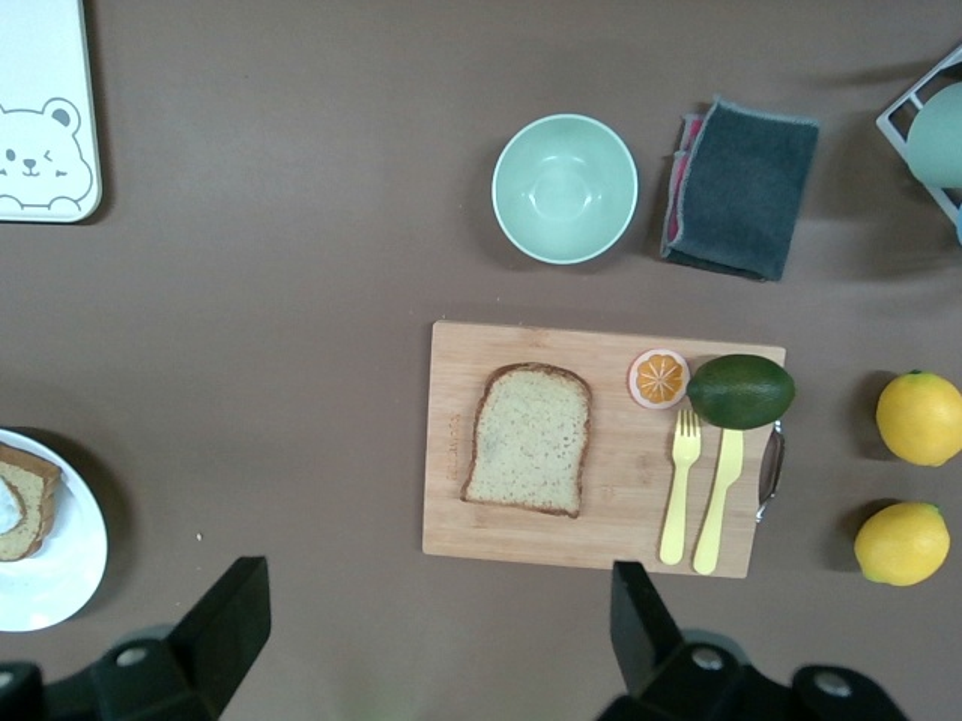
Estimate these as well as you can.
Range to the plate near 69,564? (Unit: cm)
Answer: About 60.0 centimeters.
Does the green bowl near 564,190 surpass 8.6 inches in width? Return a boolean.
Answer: False
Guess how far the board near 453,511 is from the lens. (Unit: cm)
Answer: About 57.9 centimeters.
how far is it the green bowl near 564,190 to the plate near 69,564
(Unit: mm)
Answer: About 627 millimeters.
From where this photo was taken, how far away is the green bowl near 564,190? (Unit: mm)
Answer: About 517 millimeters.
